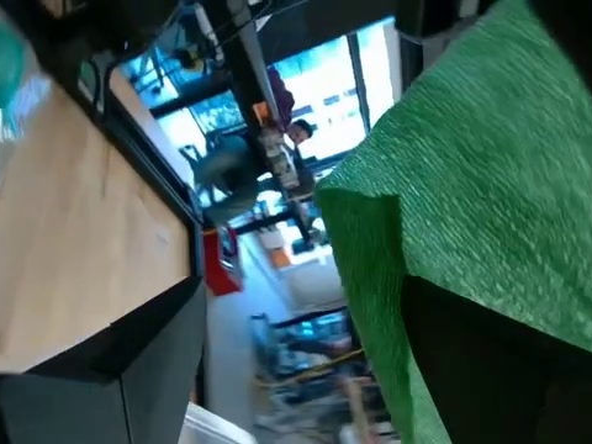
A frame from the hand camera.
The actual distance between the surface at <582, 295> and the surface at <305, 100> is close to 3.6 meters.
The actual distance between the surface at <466, 345> and the surface at <307, 323> is close to 3.9 meters.
The actual distance between the surface at <32, 413> and the surface at <186, 105> is close to 2.8 meters.
The distance between the lens and the surface at <321, 30> is 3.2 meters.
Seen from the camera, the surface at <307, 323> lies at a depth of 3.8 meters.
